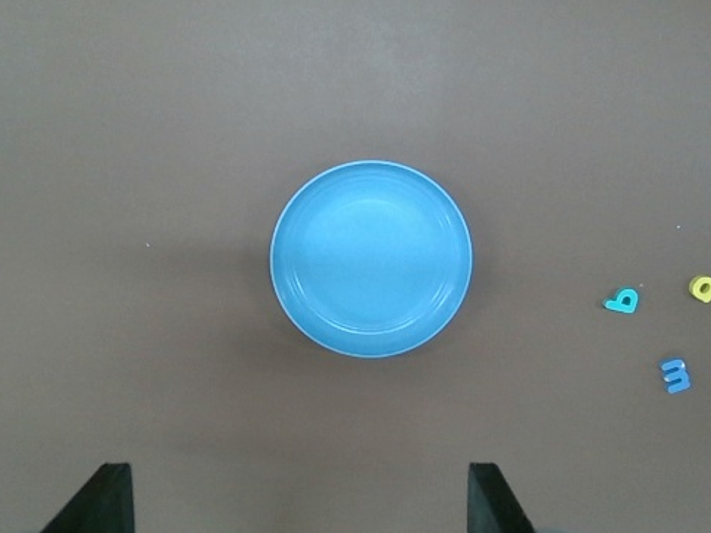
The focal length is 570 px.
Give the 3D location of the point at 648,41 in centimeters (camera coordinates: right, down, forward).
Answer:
(27.9, -21.4, 54.4)

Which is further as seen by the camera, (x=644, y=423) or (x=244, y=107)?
(x=644, y=423)

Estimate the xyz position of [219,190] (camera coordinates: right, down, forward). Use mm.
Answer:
(-135, -76, 559)

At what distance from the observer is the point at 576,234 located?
581 mm

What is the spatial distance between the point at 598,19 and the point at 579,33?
0.021 m

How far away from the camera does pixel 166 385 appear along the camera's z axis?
1.968ft

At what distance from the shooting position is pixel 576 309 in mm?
598

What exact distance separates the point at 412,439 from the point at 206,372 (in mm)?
233

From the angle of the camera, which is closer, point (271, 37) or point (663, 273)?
point (271, 37)

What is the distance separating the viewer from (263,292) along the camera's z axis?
582mm

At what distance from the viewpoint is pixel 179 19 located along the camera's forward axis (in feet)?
1.721

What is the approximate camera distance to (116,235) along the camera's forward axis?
56.5cm

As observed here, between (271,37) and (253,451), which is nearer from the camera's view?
(271,37)

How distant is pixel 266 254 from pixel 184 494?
289 millimetres

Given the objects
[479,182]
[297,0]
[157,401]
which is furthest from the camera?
[157,401]

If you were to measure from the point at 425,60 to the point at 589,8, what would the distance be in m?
0.161

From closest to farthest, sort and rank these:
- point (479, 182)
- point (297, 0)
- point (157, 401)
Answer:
point (297, 0), point (479, 182), point (157, 401)

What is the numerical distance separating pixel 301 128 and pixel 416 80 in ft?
0.391

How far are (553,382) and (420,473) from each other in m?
0.175

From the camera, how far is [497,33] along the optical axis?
538mm

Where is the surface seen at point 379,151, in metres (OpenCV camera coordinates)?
(0.023, -0.112, 0.557)

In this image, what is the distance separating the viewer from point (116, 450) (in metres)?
0.613

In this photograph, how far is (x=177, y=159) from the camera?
0.551m
